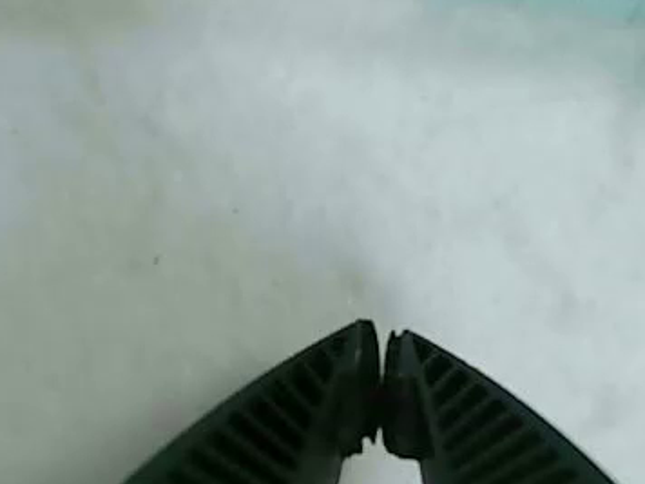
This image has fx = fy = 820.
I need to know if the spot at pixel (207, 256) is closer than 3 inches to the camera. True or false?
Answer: False.
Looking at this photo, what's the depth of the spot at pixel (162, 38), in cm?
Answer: 18.9 centimetres.
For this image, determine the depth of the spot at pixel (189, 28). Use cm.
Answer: 18.9 centimetres.
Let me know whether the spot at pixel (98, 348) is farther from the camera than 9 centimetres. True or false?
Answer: True.
